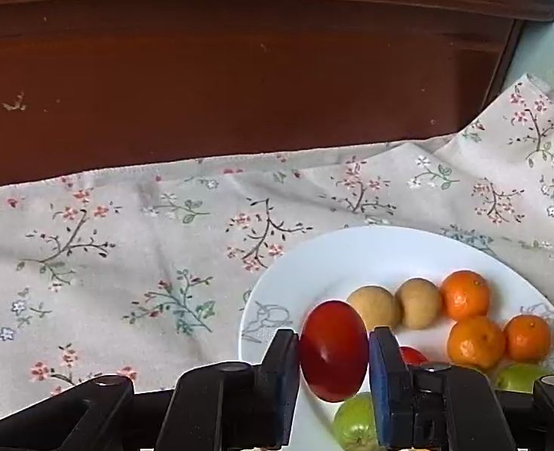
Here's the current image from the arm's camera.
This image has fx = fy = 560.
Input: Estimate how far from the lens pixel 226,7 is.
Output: about 316 mm
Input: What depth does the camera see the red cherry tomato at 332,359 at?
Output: about 145 mm
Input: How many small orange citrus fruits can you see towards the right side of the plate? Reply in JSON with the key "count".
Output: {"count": 3}
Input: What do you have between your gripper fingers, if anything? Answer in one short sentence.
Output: I have a shiny red, oval, tomato-like item between my fingers.
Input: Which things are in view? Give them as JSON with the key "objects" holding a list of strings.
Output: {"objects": ["black gripper fingers", "red oval tomato-like item", "white plate", "orange citrus fruits", "round tan items", "green fruits", "floral cloth", "brown wooden panel"]}
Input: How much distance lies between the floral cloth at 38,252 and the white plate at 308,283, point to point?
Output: about 164 mm
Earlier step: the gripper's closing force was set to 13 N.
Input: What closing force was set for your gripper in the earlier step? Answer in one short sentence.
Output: The closing force was set to 13 N.
